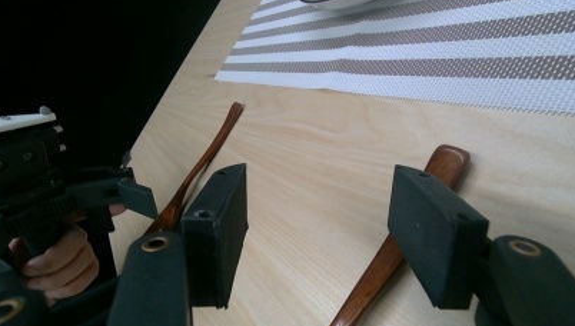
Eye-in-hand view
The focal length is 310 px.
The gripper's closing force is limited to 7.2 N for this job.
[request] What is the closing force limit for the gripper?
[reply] The gripper's closing force is limited to 7.2 N.
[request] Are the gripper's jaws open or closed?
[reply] Open.
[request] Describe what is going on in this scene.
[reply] A gripper's dark jaws are held over a light wood tabletop where slender brown wooden utensils are lying. A striped white and grey-brown mat covers the far part of the table, with part of a pale object resting on it. At the left, a hand is holding another dark device against a black background.
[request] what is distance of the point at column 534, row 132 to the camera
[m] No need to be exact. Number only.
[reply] 0.12
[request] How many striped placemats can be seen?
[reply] One.
